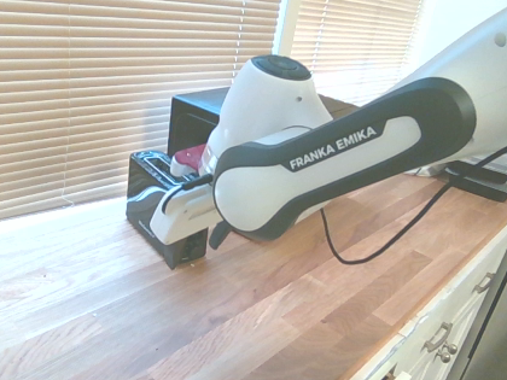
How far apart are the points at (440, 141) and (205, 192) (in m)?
0.32
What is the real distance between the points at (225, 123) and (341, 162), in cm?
19.4
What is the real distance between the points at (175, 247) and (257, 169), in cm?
27.3
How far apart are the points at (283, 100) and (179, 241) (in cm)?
25.4
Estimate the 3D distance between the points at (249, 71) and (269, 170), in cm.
13.9
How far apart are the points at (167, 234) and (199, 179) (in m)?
0.08
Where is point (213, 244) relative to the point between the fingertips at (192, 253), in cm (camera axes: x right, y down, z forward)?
3.1, -1.3, 2.2
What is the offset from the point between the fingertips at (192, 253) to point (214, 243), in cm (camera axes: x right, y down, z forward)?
3.3, -1.5, 1.9
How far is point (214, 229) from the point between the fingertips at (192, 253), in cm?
5.1
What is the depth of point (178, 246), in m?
0.66
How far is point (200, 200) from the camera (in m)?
0.59
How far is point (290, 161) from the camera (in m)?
0.42
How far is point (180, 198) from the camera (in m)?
0.58
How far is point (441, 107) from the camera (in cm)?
35.0
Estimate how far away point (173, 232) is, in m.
0.60
